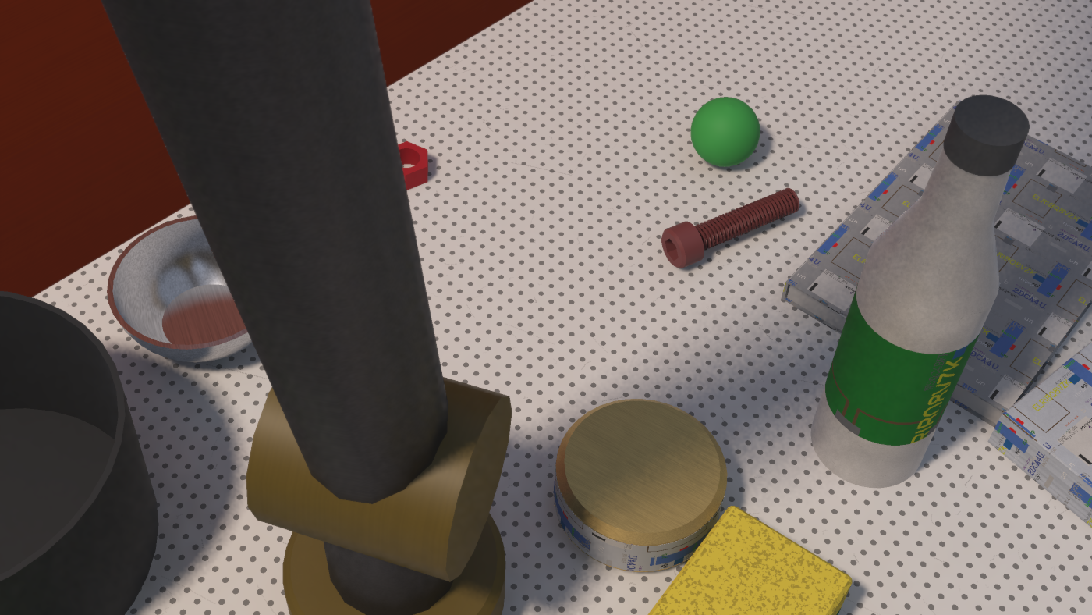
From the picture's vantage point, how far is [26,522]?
0.674 meters

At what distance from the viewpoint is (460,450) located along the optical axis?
0.525 metres

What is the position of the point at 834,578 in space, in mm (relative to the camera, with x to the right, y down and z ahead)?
(135, 127, 638)

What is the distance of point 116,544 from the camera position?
614 millimetres

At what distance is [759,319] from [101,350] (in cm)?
35.9

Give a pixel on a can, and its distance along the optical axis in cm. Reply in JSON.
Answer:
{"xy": [639, 485], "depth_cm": 66.4}

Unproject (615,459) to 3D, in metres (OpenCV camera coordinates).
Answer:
(0.034, 0.075, 0.673)

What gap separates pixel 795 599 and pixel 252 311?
0.330m

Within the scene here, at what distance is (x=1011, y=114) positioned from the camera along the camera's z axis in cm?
55.1

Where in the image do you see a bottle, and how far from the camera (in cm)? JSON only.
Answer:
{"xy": [920, 305], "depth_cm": 60.0}

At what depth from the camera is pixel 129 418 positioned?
2.036 ft

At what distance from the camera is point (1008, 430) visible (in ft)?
2.333

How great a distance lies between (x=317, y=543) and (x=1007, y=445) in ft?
1.184

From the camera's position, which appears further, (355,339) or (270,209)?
(355,339)

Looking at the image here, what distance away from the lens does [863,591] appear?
671mm

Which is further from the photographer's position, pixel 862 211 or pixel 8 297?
pixel 862 211

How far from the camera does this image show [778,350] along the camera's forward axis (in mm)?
764

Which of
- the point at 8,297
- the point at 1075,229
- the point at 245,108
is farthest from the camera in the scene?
the point at 1075,229

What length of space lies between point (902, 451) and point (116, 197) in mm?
698
